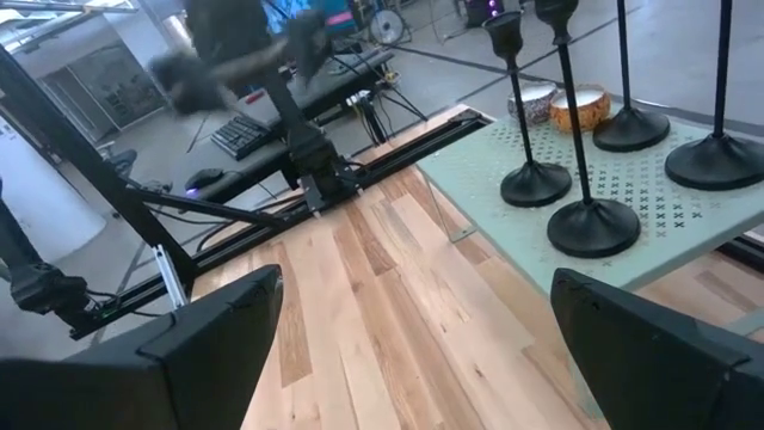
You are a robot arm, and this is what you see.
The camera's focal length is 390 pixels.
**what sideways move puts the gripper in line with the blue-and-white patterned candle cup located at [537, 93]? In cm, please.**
right: 17.7 cm

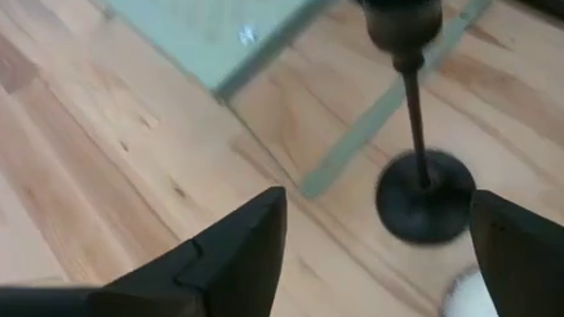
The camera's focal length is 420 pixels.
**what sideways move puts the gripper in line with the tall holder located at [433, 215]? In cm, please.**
right: 5.1 cm

